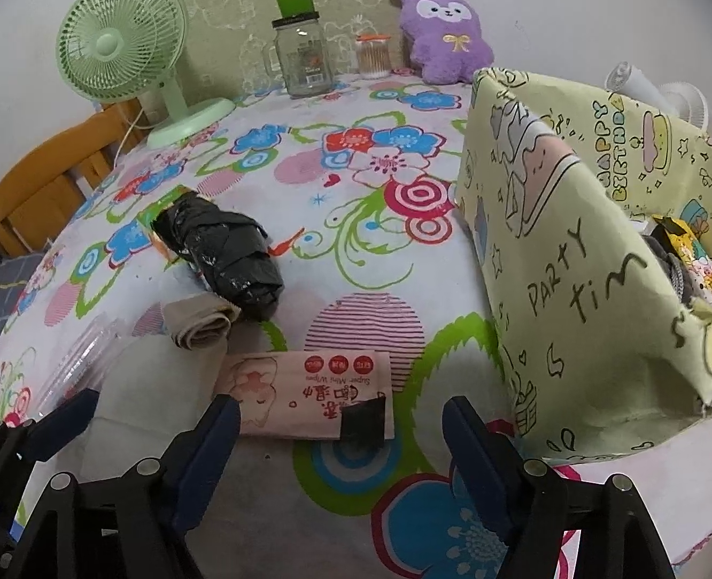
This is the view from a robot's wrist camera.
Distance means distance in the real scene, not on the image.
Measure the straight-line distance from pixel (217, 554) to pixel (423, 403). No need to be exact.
11 centimeters
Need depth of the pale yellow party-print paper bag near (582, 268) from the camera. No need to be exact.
6 centimeters
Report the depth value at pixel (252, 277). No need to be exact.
16 centimeters
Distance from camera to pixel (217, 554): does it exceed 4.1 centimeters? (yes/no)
yes
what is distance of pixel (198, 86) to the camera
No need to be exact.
52 centimeters
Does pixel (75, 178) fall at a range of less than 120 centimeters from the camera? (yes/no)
yes
